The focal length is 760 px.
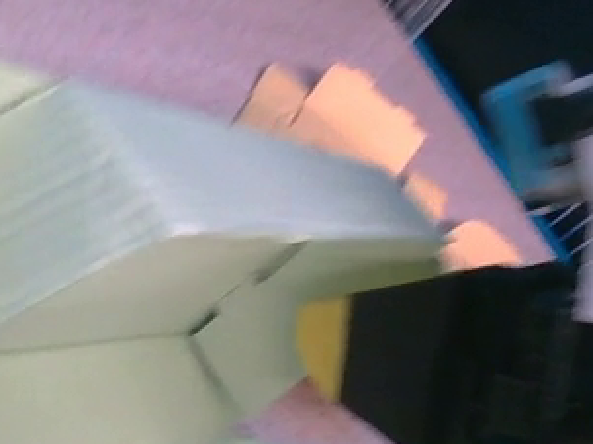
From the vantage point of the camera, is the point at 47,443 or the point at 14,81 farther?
the point at 47,443

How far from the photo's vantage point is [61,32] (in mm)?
455

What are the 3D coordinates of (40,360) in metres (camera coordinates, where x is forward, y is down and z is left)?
(0.235, 0.042, 0.078)

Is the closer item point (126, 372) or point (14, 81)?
point (14, 81)

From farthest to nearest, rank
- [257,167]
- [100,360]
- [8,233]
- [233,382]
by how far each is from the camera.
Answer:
[233,382] > [100,360] > [257,167] > [8,233]

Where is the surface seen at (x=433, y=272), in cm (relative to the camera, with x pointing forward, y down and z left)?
(25.0, 1.7, -4.5)

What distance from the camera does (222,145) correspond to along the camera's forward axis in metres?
0.163

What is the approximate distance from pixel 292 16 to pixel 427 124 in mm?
159

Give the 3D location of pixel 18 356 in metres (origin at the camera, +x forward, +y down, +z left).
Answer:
(0.229, 0.040, 0.082)

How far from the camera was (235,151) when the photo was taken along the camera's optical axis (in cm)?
16.7

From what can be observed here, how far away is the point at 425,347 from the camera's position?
0.228 meters

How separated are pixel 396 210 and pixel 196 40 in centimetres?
35.7

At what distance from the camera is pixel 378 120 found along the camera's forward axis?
601 mm

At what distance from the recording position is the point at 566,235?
29.75 inches

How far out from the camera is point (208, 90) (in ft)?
1.690

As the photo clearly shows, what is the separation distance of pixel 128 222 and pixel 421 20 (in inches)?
30.55

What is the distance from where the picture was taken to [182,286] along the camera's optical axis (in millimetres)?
247

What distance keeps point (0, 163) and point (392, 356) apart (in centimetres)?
13.8

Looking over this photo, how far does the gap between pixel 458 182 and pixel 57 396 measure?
50.2cm

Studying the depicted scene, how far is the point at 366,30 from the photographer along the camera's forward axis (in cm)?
75.8

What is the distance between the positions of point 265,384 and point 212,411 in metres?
0.022

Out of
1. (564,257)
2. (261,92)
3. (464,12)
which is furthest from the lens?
(464,12)
